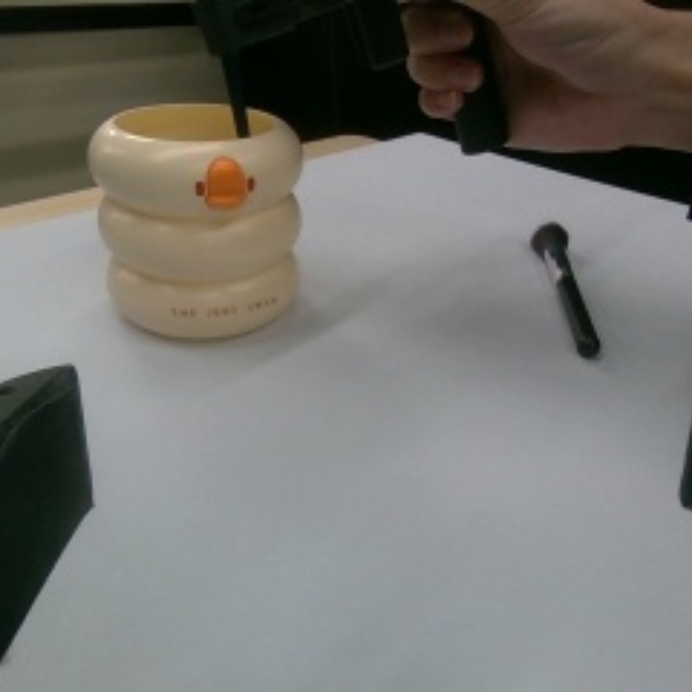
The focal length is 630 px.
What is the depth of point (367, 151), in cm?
62.3
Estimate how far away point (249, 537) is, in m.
0.214
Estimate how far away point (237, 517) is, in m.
0.221
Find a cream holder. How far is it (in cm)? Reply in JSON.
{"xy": [200, 209], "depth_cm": 27.2}
